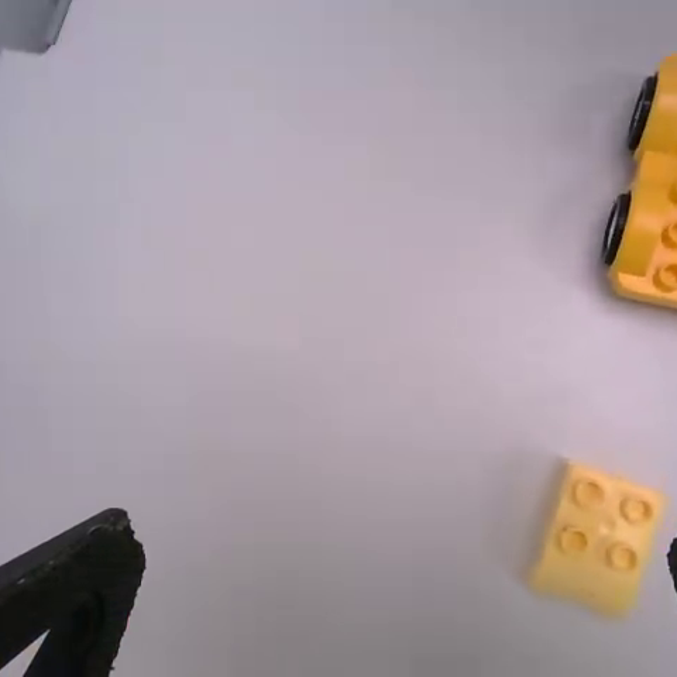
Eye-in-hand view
gripper aperture needed for the small yellow block @ (597,546) (inches)? Just the number.
1.3
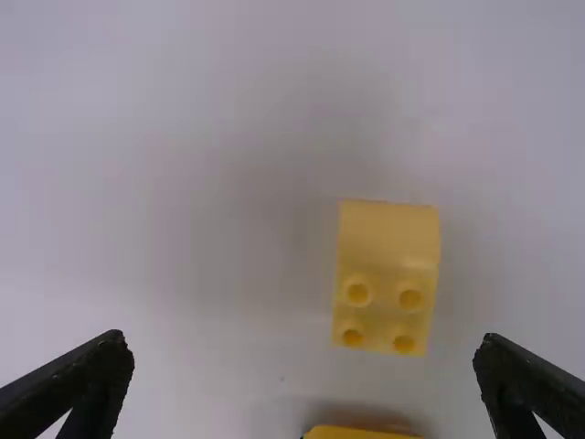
gripper aperture needed for the yellow plastic block @ (388,242) (inches)? Just the number.
1.1
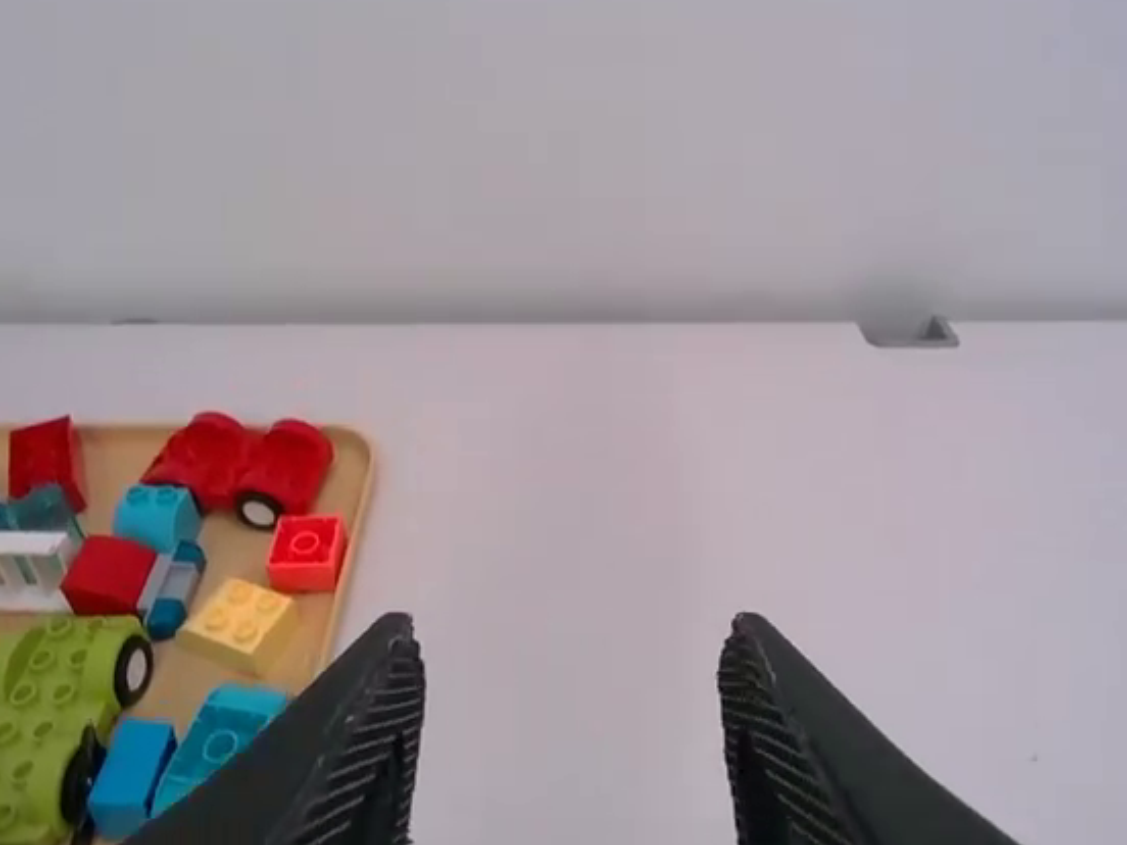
gripper aperture needed for the yellow-orange brick @ (246,621) (inches)? Just the number.
1.7
